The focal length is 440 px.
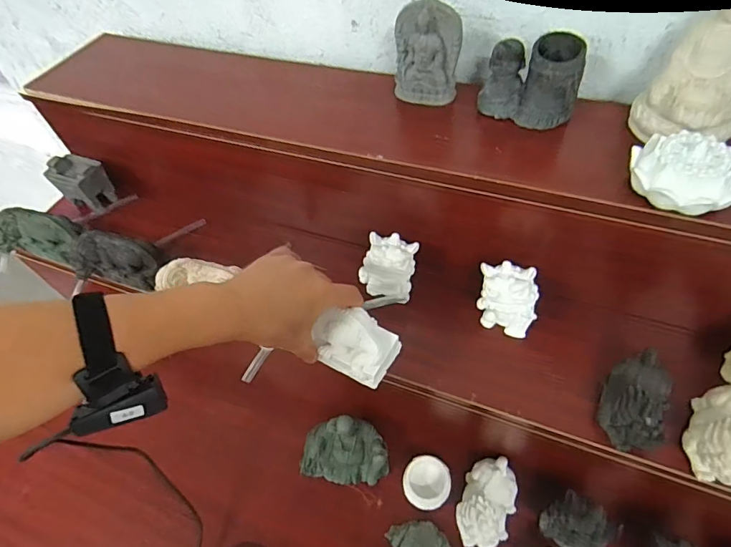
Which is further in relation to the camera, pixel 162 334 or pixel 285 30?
pixel 285 30

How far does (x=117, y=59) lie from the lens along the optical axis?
84.1 cm

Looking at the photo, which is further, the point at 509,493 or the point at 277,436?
the point at 277,436

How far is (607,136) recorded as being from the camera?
0.582m

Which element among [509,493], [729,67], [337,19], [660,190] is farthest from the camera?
[337,19]

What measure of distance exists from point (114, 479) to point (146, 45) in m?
0.789

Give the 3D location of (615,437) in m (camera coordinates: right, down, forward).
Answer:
(0.281, 0.185, 0.498)

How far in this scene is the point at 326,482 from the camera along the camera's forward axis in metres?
0.683

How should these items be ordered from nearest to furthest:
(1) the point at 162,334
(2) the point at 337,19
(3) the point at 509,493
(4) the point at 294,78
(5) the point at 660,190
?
(1) the point at 162,334, (5) the point at 660,190, (3) the point at 509,493, (2) the point at 337,19, (4) the point at 294,78

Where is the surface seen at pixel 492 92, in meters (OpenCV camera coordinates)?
(0.168, -0.240, 0.586)

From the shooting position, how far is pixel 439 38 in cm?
57.0

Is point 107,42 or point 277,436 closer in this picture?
point 277,436

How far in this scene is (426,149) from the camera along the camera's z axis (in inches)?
27.82

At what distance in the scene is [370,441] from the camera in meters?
0.672

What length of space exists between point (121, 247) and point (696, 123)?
30.35 inches

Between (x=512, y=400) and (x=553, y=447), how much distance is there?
7.90 inches

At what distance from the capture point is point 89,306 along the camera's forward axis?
0.344m

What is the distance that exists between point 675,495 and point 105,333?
2.378 ft

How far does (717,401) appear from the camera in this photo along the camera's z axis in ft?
1.633

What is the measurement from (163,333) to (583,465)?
2.085 ft

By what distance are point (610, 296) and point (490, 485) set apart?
321 millimetres

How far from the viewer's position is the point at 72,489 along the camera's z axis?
0.725 m

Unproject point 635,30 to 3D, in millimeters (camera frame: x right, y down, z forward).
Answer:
(344, -310, 565)
